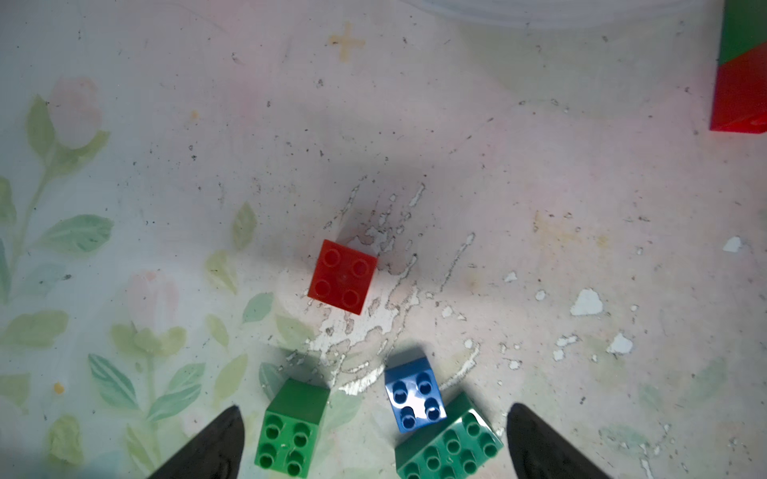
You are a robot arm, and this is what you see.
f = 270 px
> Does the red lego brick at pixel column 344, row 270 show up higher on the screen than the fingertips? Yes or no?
Yes.
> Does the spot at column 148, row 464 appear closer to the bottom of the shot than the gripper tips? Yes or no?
Yes.
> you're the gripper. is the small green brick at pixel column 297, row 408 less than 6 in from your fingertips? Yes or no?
Yes.
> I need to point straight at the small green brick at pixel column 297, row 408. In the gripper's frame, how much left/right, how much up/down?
1.9 in to the left and 2.5 in down.
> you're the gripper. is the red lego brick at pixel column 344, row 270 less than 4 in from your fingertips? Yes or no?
Yes.
